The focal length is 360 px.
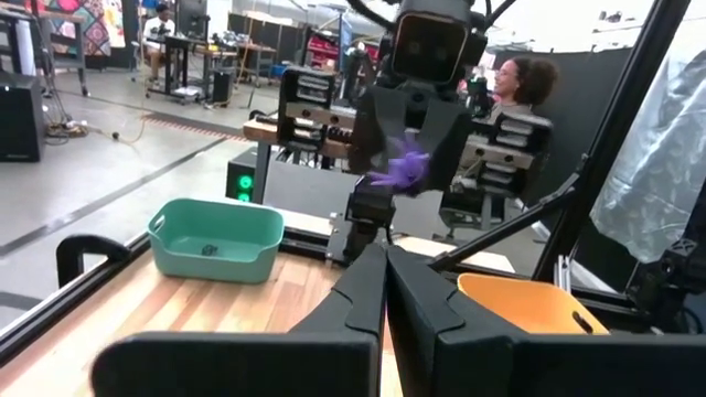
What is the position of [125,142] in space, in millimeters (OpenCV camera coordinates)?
(-2375, -605, 3656)

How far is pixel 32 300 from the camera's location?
1.55 m

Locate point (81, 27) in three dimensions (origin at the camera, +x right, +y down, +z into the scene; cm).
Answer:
(-366.1, -233.0, 471.7)

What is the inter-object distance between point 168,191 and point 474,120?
9.905ft

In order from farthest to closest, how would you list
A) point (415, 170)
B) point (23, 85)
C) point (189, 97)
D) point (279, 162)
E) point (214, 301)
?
point (189, 97) → point (23, 85) → point (279, 162) → point (214, 301) → point (415, 170)

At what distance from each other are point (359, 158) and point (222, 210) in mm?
488

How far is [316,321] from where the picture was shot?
6.1 cm

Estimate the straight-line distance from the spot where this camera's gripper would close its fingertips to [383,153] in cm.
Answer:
11.2

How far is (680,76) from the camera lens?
215.4 centimetres

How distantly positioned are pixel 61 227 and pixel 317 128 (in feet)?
8.35

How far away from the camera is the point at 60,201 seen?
2397mm

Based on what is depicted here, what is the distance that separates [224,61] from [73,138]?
258.1 centimetres

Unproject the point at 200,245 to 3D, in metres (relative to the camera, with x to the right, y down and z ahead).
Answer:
(-0.283, 0.080, 0.649)

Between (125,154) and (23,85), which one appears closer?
(23,85)

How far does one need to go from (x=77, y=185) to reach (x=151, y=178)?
0.51m

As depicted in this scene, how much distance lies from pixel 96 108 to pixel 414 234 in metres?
4.72

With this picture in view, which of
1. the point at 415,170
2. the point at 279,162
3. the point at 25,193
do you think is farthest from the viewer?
the point at 25,193

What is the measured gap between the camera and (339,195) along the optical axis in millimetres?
1675

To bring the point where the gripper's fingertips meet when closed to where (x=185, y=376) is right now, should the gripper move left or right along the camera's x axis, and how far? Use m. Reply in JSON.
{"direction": "left", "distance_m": 0.027}

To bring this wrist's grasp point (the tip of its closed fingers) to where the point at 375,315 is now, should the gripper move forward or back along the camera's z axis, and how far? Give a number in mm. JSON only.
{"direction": "back", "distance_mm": 46}

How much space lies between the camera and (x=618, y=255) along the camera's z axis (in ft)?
8.20

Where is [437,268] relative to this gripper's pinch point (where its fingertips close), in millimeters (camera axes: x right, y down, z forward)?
(149, 111, 583)

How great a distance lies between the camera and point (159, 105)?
5.13 metres

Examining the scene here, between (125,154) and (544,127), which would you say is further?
(125,154)

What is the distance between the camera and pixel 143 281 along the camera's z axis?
538 mm

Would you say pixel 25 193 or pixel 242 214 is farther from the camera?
pixel 25 193

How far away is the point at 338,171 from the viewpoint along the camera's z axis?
5.469ft
